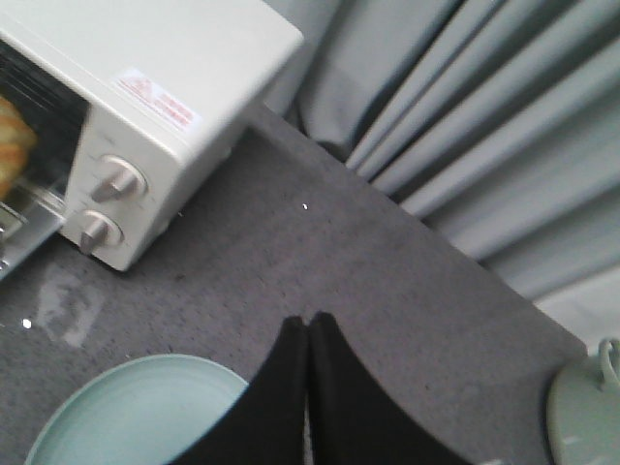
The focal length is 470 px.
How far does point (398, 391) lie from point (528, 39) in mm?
420

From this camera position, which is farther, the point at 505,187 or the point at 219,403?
the point at 505,187

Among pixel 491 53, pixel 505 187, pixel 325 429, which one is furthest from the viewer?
pixel 505 187

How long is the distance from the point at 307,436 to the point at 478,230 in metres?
0.67

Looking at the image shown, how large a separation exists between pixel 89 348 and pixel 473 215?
0.54 metres

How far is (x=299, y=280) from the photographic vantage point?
541mm

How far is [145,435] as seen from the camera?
1.242ft

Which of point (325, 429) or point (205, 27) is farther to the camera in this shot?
point (205, 27)

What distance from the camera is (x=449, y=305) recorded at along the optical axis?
64.2 cm

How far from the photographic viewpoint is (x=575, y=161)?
1.960 feet

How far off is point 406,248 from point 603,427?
302 millimetres

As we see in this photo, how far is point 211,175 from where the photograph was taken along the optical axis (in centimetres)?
55.5

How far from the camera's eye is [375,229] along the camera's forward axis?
2.121 ft

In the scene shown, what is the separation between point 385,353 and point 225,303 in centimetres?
19.8

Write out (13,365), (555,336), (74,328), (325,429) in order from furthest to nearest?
1. (555,336)
2. (74,328)
3. (13,365)
4. (325,429)

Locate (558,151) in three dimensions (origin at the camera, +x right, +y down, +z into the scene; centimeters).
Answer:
(31.1, -9.0, 60.8)

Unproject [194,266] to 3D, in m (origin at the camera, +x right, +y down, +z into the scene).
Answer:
(-0.122, 0.046, 0.483)

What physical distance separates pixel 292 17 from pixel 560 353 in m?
0.60

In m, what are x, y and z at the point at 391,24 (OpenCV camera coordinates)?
(0.094, -0.237, 0.572)

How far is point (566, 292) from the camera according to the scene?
2.335 ft

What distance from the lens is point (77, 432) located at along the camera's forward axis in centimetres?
35.5

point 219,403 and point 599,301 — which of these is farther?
point 599,301

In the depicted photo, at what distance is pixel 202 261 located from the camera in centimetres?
49.2
